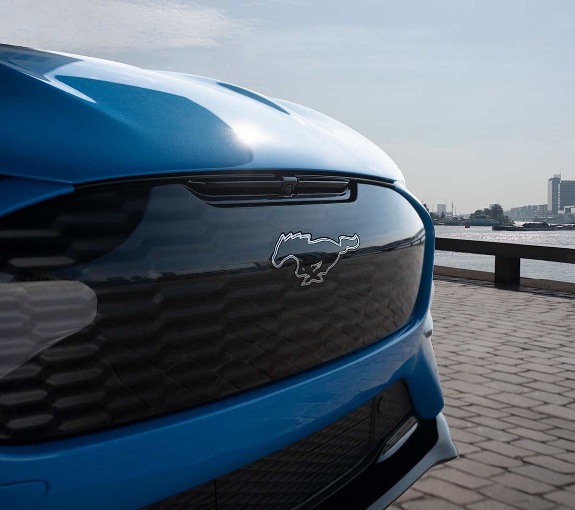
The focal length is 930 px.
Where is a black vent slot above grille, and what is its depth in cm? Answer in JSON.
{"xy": [270, 189], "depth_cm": 178.6}
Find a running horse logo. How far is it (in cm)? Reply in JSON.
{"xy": [311, 254], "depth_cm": 182.8}
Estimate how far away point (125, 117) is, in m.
1.66
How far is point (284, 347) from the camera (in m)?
1.81
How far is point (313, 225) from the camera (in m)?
1.84
